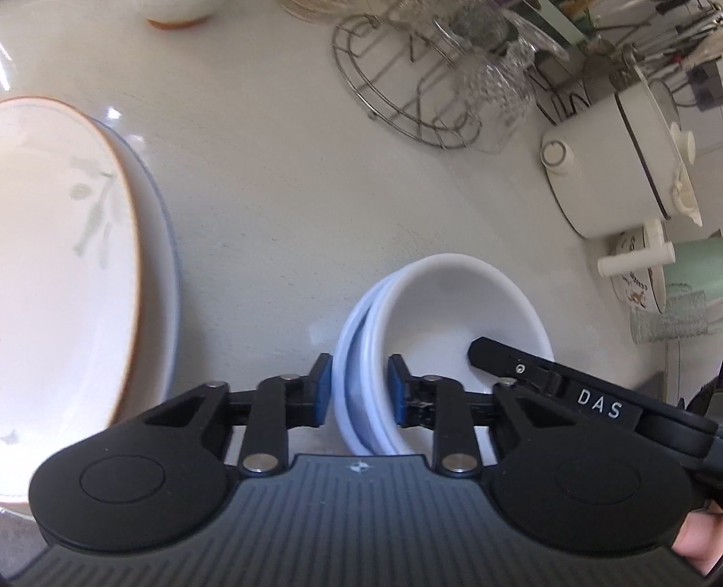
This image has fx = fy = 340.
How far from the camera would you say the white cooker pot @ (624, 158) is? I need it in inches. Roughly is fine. 10 in
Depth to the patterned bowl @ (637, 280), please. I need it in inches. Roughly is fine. 14 in
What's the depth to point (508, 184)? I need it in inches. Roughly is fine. 12 in
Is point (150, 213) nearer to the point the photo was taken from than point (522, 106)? yes
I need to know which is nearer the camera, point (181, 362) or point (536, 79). point (181, 362)
